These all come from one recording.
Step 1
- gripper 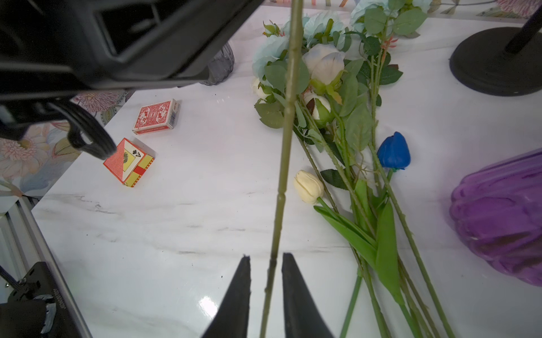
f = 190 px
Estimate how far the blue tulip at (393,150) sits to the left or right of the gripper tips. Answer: Right 15.6 centimeters.
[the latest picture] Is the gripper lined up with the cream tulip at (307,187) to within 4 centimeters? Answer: Nope.
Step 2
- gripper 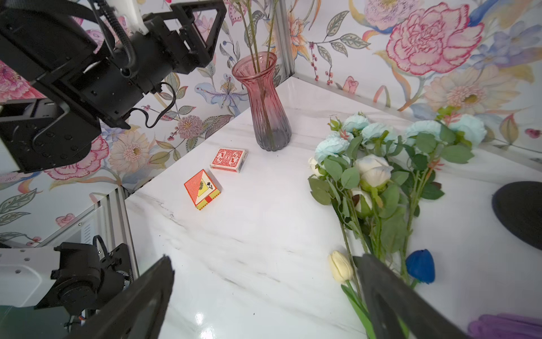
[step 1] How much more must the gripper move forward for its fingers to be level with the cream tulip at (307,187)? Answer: Approx. 14.2 centimeters.
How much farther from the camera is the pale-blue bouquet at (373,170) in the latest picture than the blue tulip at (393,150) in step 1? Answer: 11.0 centimeters.
